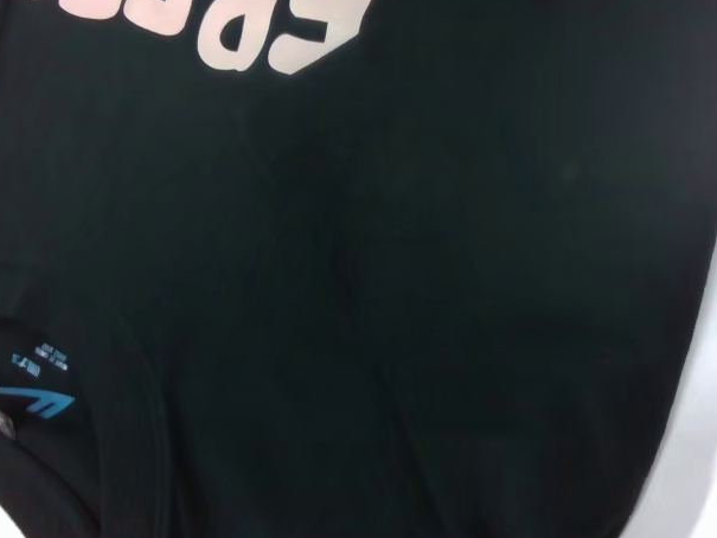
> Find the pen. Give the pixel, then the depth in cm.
not in frame
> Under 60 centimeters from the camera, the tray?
not in this picture
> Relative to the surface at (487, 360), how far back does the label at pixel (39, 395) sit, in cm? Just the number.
6.8
